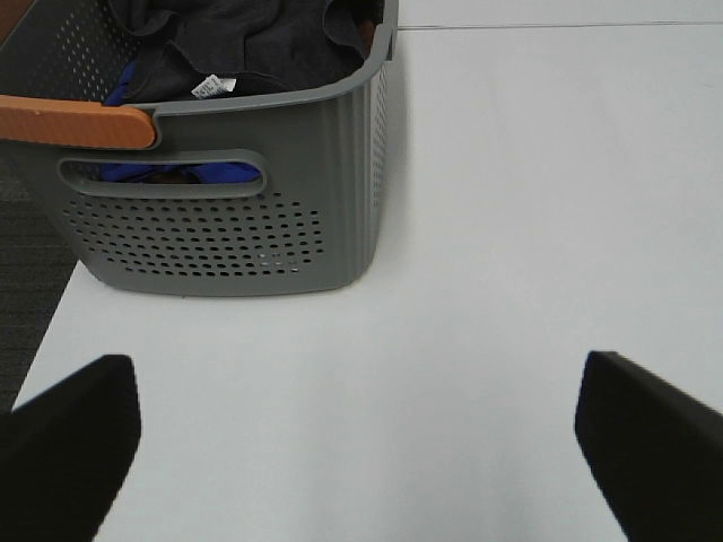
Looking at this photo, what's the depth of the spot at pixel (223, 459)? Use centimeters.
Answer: 35.5
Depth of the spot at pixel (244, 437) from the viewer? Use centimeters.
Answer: 36.3
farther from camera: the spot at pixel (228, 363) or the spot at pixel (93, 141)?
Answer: spot at pixel (228, 363)
